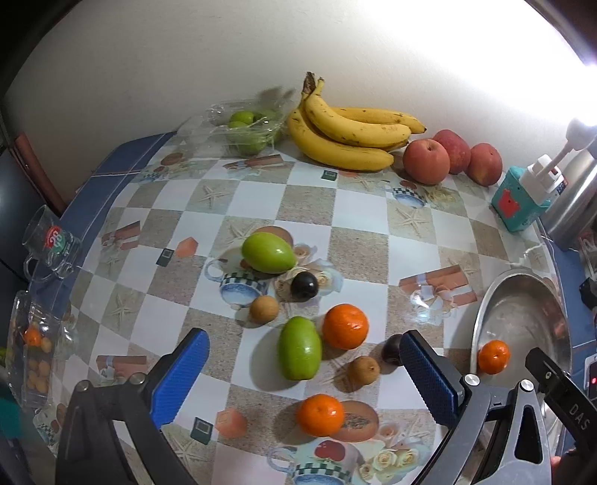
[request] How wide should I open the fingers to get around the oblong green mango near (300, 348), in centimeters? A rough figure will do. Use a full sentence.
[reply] Side to side, the width of the oblong green mango near (300, 348) is about 4 cm.
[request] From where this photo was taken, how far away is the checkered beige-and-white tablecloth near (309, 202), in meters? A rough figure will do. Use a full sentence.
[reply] The z-distance from the camera to the checkered beige-and-white tablecloth near (309, 202) is 0.28 m.
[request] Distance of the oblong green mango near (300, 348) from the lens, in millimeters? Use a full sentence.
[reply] From the viewpoint of this photo, the oblong green mango near (300, 348) is 165 mm away.
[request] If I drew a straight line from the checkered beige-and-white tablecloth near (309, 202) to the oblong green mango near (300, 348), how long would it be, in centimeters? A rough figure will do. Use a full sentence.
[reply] The direct distance between the checkered beige-and-white tablecloth near (309, 202) and the oblong green mango near (300, 348) works out to 18 cm.
